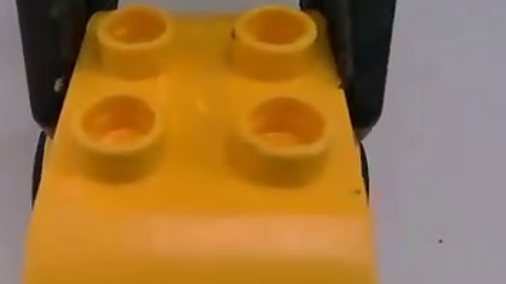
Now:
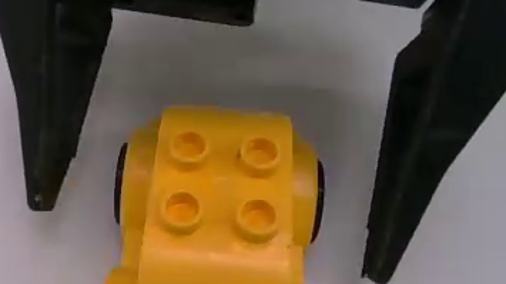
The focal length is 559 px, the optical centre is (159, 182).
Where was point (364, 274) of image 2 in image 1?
moved
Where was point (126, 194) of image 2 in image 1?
moved
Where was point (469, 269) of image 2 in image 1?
out of view
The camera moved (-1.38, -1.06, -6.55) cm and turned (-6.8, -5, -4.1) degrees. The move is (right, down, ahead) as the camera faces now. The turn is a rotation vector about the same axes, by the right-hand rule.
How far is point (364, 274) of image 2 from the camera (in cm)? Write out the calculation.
In image 1: it moved, so can't triangulate
Estimated depth ≈ 15.3 cm
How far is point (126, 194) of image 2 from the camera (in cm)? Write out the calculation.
In image 1: it moved, so can't triangulate
Estimated depth ≈ 15.0 cm
